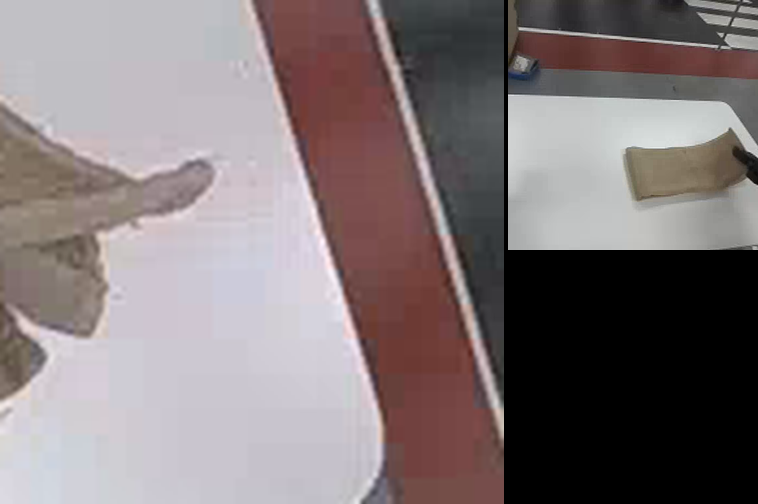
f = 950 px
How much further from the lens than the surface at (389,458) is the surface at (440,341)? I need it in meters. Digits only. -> 0.47
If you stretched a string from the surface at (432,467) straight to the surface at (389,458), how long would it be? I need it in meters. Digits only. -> 0.26
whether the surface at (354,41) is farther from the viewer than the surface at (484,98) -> No
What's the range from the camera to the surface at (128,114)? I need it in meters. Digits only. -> 0.43
